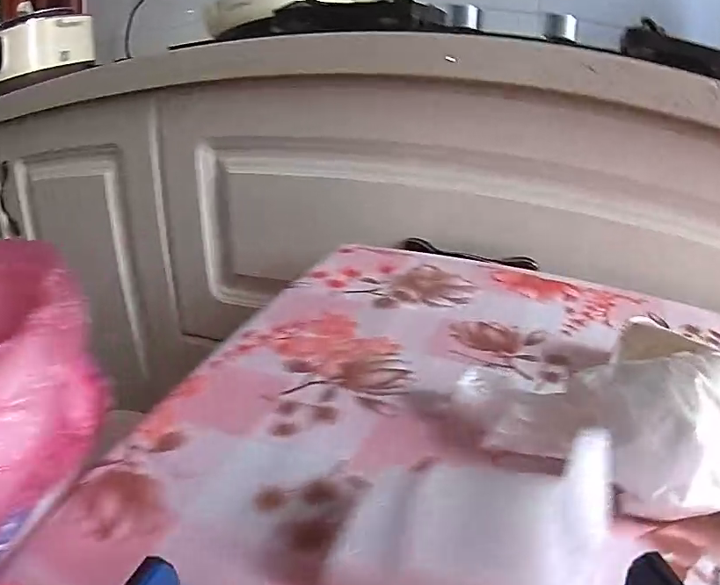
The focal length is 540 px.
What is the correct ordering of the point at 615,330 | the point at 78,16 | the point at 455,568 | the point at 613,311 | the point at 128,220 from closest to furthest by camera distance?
the point at 455,568 → the point at 615,330 → the point at 613,311 → the point at 128,220 → the point at 78,16

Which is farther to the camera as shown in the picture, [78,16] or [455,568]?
[78,16]

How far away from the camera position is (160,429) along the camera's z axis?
10.59 inches

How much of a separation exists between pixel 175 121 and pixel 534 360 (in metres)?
0.47

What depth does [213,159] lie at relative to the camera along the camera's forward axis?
0.58m

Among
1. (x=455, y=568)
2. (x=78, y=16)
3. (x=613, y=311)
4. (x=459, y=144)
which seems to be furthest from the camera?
(x=78, y=16)

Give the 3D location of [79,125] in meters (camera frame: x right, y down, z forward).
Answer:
(-0.368, -0.239, 0.630)

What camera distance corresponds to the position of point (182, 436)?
26.2cm

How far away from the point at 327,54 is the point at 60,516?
41.9 cm

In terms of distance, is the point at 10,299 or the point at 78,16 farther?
the point at 78,16

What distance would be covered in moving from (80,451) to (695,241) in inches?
19.39

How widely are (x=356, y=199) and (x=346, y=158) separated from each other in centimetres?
4.3

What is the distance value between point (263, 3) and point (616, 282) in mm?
659

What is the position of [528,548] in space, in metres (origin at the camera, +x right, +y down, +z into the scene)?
(0.051, 0.076, 0.144)

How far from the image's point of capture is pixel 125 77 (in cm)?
55.3

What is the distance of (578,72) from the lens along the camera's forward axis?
0.39m

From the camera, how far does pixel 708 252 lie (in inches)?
16.47

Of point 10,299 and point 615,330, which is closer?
point 10,299

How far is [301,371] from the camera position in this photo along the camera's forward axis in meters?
0.32

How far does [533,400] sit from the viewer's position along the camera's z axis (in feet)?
0.78

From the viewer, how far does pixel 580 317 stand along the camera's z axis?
1.268ft

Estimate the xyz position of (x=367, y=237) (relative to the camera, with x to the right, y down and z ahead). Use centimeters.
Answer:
(0.8, -5.6, 55.1)

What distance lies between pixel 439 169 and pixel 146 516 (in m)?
0.39
